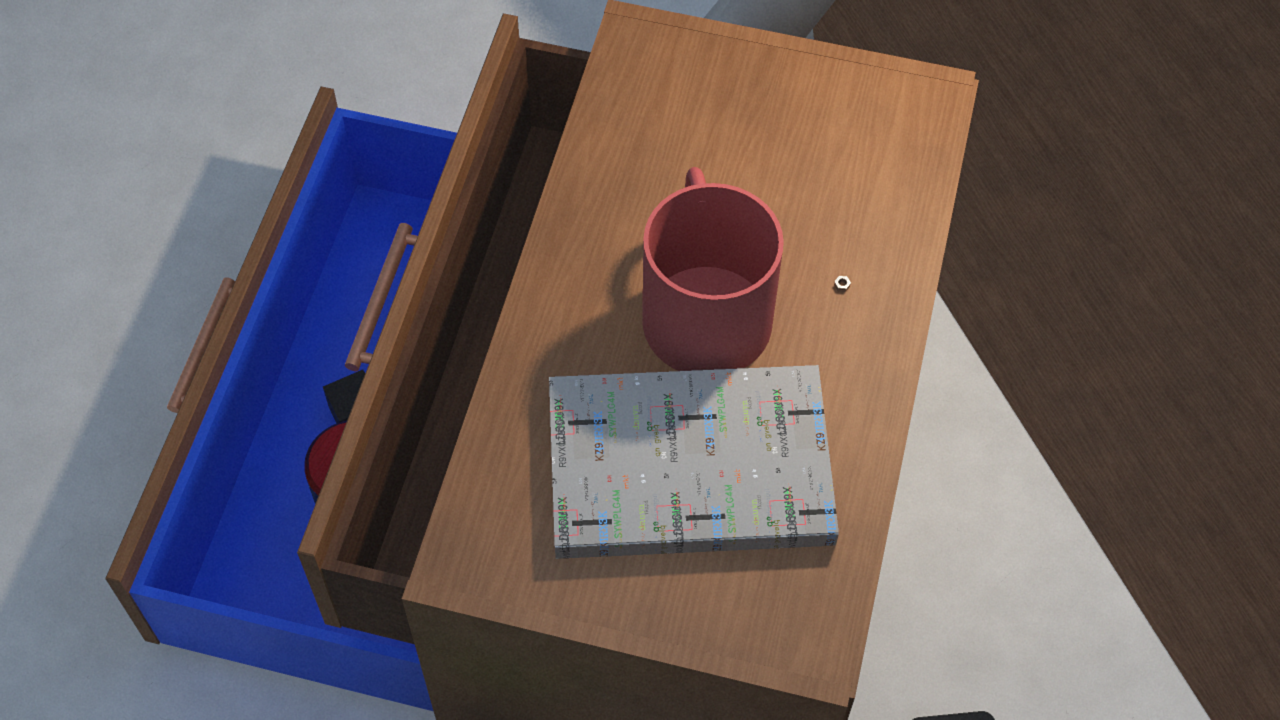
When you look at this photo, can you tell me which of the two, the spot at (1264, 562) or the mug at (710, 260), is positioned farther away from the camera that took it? spot at (1264, 562)
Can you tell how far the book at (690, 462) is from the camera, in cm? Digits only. 115
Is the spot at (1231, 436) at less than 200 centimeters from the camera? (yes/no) no
